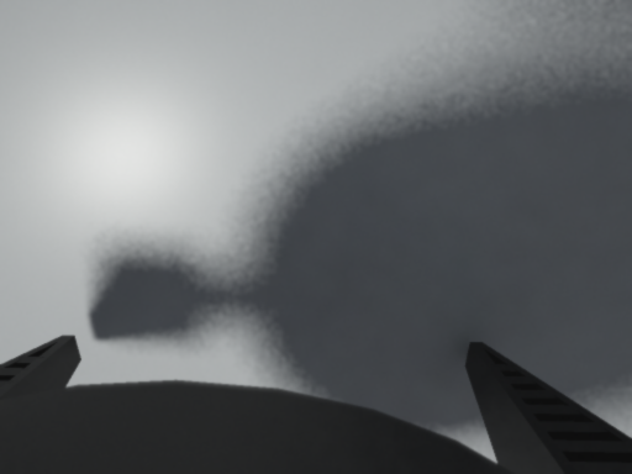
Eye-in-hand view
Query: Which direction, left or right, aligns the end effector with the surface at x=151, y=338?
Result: left
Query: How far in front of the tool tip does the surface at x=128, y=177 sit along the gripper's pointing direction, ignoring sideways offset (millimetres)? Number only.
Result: 5
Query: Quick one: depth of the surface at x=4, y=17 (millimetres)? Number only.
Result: 73
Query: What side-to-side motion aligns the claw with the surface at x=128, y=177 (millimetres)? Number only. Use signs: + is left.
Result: +28
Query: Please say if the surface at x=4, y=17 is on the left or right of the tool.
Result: left
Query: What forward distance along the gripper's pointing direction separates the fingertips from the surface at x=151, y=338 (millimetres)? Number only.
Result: 5
